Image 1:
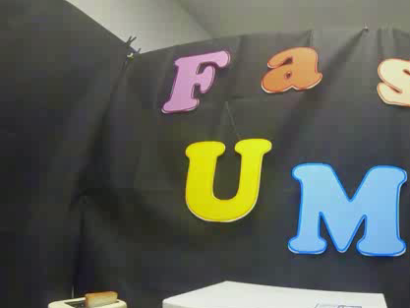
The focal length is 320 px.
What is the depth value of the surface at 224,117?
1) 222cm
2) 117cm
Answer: 2) 117cm
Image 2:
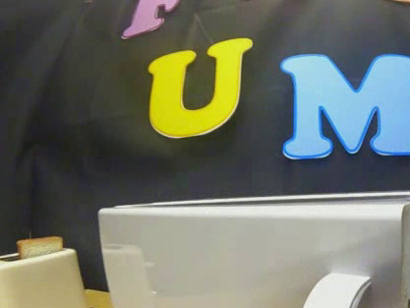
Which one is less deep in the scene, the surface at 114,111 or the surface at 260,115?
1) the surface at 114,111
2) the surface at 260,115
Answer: 2) the surface at 260,115
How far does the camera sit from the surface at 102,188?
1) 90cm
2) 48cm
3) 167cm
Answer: 1) 90cm
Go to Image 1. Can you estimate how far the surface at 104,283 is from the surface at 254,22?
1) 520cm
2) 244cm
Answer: 2) 244cm
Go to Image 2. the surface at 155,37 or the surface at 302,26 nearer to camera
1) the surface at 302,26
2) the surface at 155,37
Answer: 1) the surface at 302,26
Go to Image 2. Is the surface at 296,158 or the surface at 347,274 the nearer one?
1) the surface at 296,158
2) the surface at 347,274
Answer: 2) the surface at 347,274
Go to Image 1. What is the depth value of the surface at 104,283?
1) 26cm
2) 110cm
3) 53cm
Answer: 2) 110cm
